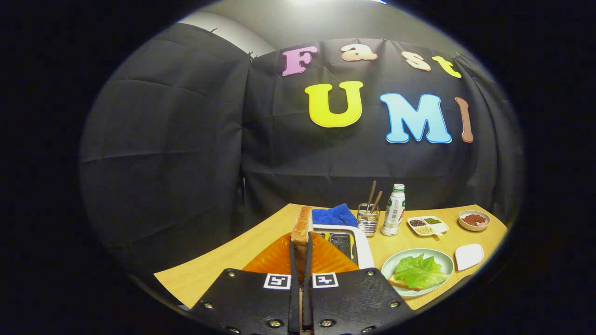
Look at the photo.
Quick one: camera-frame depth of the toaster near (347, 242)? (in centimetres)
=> 20.1 cm from the camera.
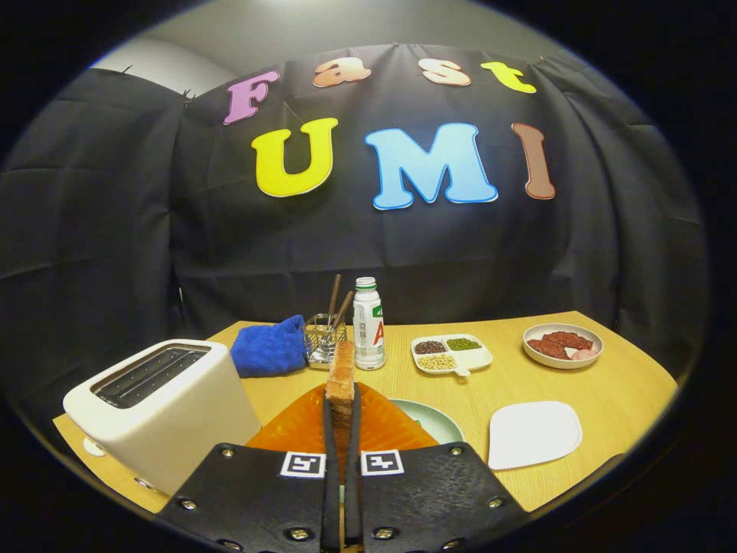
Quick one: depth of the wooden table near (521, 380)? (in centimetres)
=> 37.3 cm from the camera.
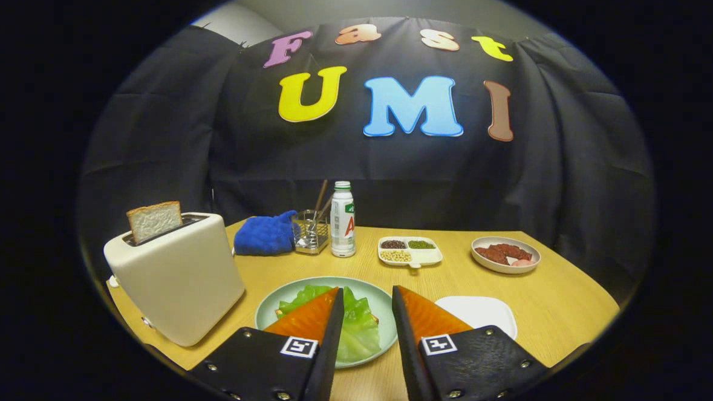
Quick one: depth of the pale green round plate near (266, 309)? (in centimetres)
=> 22.9 cm from the camera.
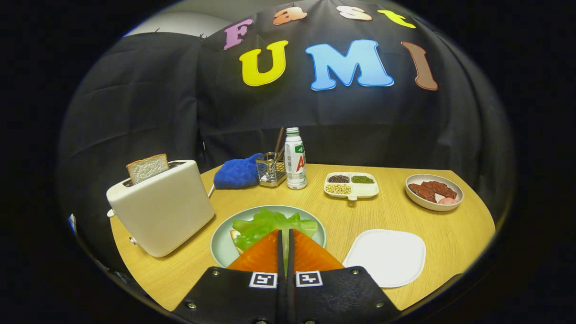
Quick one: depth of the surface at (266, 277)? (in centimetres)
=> 5.9 cm from the camera.
